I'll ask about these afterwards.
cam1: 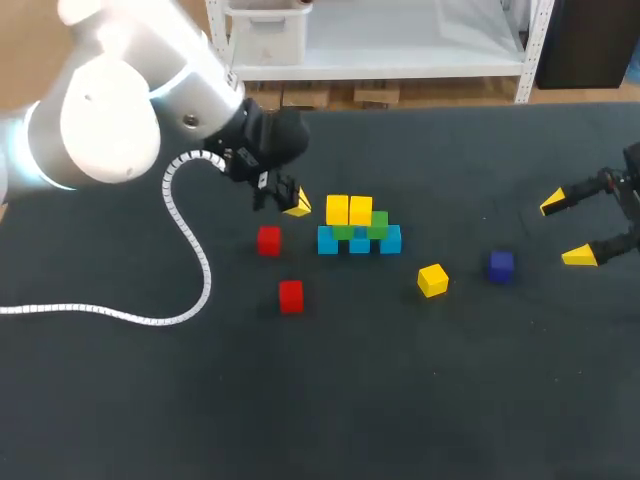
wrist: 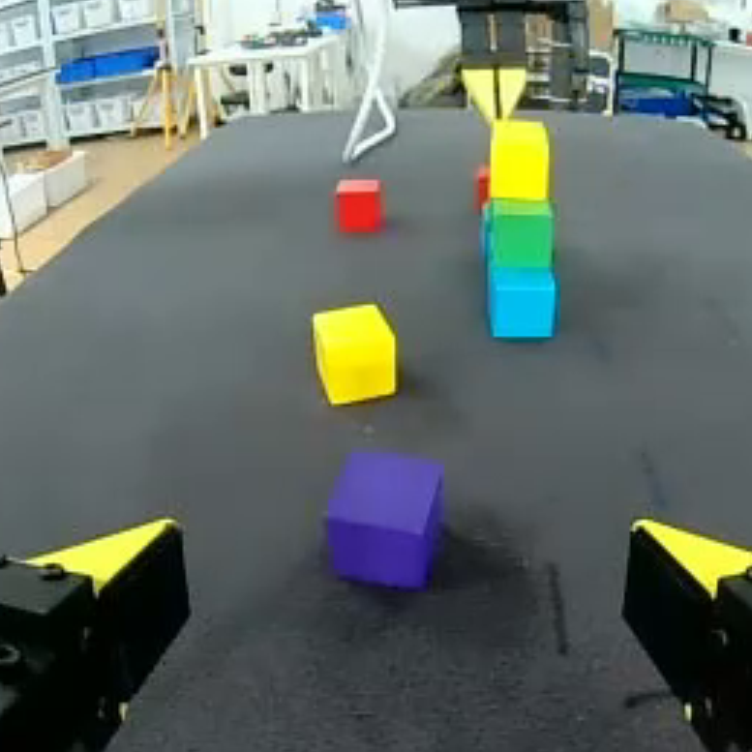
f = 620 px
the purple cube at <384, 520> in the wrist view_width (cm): 3.2
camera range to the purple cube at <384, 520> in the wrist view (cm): 16.7
